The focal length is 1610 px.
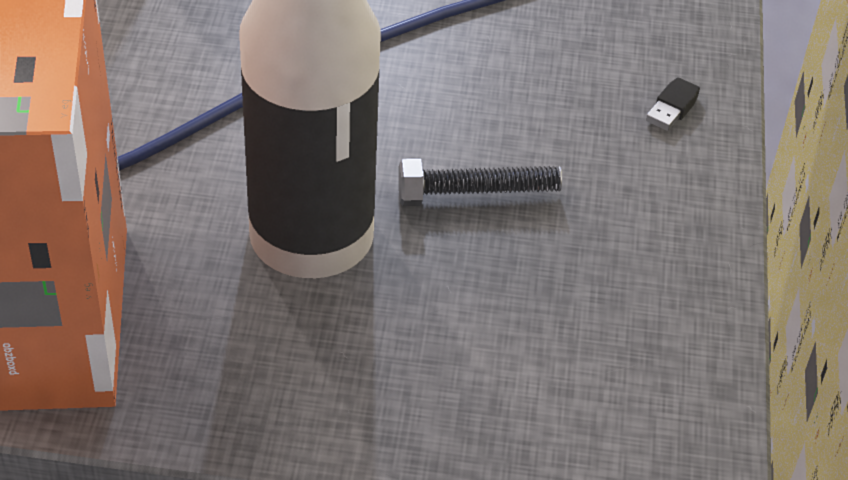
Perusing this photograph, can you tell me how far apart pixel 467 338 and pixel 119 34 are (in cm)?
24.9

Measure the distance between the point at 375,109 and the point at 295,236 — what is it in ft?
0.218

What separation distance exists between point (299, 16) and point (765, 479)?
0.831 ft

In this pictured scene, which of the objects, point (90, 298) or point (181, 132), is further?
point (181, 132)

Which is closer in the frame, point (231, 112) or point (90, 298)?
point (90, 298)

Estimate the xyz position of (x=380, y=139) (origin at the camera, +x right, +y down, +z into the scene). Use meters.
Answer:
(-0.020, -0.047, 0.745)

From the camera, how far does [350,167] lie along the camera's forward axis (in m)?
0.645

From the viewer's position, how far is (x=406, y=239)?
70.4 centimetres

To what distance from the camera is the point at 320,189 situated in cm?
64.6

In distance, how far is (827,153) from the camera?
4.797 feet

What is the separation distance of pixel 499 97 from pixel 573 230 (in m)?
0.091

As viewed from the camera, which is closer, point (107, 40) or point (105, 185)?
point (105, 185)

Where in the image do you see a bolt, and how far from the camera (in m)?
[472, 180], 0.711 m

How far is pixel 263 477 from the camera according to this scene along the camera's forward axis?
61.6 centimetres

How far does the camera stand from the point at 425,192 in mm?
712

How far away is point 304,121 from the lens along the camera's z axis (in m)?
0.618

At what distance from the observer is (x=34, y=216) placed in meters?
0.552

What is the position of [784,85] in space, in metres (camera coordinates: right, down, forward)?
(0.480, -0.206, 2.140)
